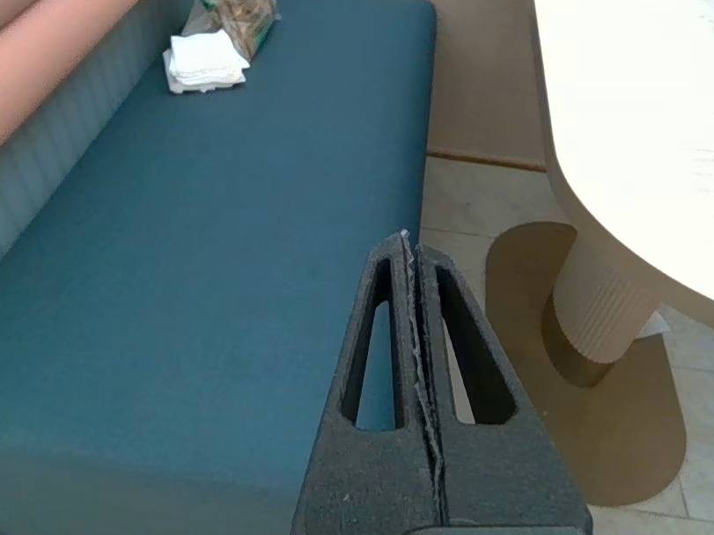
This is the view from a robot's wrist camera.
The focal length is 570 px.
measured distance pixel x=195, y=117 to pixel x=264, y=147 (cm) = 15
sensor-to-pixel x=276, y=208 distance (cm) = 85
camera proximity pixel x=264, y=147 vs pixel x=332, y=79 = pixel x=264, y=147
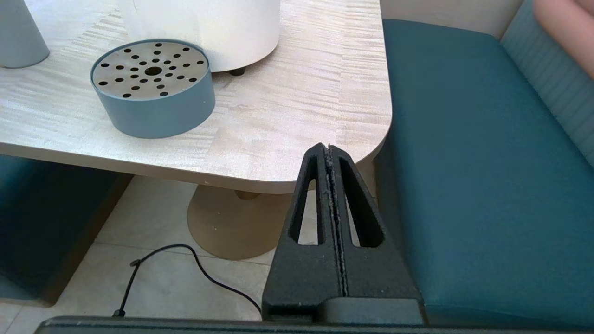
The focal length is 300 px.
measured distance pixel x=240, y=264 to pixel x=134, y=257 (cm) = 35
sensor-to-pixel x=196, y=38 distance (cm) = 35
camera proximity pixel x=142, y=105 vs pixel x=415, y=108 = pixel x=142, y=105
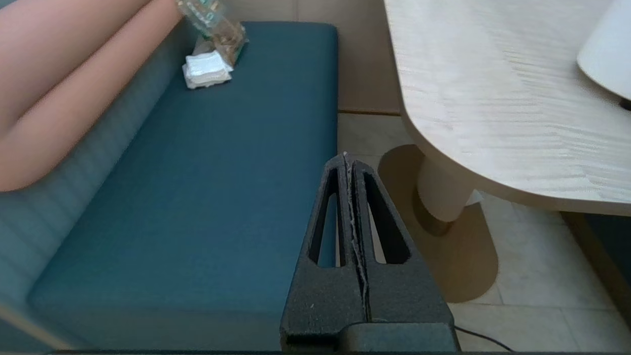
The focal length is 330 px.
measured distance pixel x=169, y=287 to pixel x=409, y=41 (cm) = 62
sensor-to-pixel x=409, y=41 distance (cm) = 60
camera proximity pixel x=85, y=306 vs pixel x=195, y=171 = pixel x=85, y=306
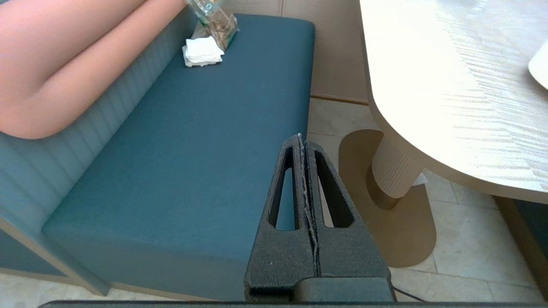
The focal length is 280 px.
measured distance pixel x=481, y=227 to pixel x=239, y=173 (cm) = 116
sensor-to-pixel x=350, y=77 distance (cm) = 171
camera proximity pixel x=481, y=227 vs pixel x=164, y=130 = pixel x=164, y=130
